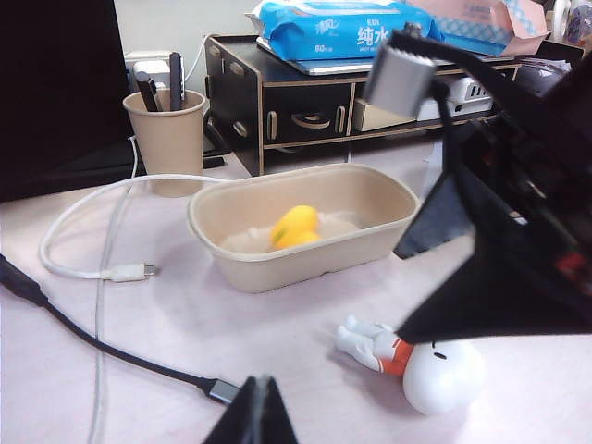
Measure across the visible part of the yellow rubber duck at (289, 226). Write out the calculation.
True size ~ 4.1 cm
Opposite edges: (271, 231), (318, 220)
Size in the image = sqrt((318 - 271)**2 + (231 - 220)**2) = 48 px
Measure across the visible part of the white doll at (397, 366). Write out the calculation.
True size ~ 7.4 cm
Opposite edges: (353, 357), (481, 385)
Size in the image = sqrt((481 - 353)**2 + (385 - 357)**2) = 131 px
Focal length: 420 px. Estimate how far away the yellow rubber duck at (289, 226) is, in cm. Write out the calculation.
Distance from the camera = focal length * true size / size in the image = 420 * 4.1 / 48 = 35.9 cm
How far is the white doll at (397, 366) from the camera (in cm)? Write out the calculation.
Distance from the camera = focal length * true size / size in the image = 420 * 7.4 / 131 = 23.7 cm
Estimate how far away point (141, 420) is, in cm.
23.3
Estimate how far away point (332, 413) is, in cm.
24.0
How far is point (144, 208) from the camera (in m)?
0.41
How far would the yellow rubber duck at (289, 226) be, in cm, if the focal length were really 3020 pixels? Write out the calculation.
Distance from the camera = focal length * true size / size in the image = 3020 * 4.1 / 48 = 258.0 cm
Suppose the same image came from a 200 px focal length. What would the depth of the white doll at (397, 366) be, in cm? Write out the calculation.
Distance from the camera = focal length * true size / size in the image = 200 * 7.4 / 131 = 11.3 cm
